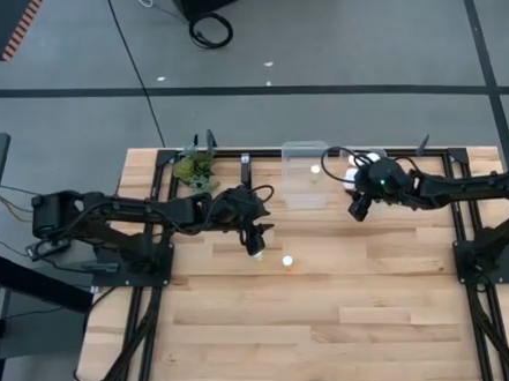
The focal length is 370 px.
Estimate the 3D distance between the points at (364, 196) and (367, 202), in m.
0.02
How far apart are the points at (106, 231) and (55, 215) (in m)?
0.14
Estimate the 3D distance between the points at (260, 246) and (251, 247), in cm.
2.8
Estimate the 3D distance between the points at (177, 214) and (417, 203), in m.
0.53
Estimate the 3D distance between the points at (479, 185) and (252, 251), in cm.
53.4
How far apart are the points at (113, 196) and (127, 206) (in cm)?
3.0
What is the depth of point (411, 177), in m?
0.85
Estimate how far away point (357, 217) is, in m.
0.95
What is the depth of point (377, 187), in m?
0.92
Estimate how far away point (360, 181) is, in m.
0.91
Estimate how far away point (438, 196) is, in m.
0.81
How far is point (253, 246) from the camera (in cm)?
90.2
